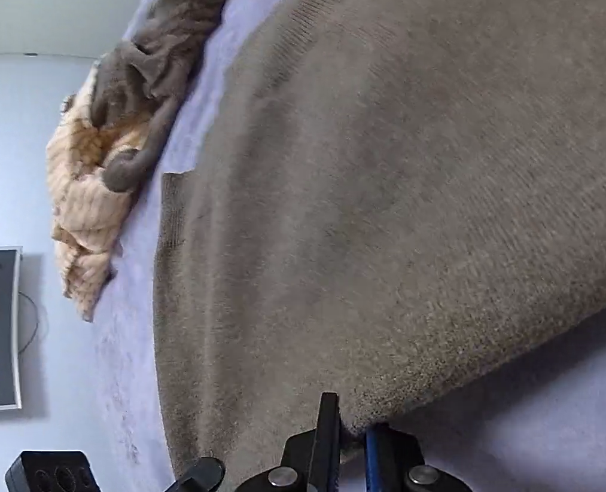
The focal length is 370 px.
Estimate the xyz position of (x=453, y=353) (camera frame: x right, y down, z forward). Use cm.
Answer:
(4.4, 3.1, 9.9)

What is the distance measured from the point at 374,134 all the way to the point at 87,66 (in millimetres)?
2912

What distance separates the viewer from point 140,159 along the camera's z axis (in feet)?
1.405

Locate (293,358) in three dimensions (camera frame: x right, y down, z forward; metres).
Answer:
(-0.005, 0.051, 0.163)

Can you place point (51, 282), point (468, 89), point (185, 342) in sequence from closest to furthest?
point (468, 89) → point (185, 342) → point (51, 282)

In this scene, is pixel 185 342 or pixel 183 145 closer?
pixel 185 342

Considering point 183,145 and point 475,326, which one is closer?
point 475,326

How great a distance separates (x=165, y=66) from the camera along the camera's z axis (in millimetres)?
375

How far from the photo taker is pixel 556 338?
9.1 centimetres

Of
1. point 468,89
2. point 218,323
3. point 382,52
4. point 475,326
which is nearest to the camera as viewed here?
point 475,326

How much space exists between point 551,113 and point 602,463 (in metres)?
0.112

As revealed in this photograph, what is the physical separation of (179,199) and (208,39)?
22.2cm

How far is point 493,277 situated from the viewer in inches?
3.80

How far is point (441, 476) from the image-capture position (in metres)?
0.066

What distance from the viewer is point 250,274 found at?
201 mm

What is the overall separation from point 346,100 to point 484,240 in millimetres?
91

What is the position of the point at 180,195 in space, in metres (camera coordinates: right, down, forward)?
(-0.108, -0.047, 0.312)

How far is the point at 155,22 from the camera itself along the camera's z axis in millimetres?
380

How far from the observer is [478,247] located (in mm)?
104

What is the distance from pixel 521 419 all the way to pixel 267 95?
0.208 m

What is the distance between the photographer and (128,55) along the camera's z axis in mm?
392

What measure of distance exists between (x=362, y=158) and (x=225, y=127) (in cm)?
13.6

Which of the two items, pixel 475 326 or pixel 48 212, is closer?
pixel 475 326
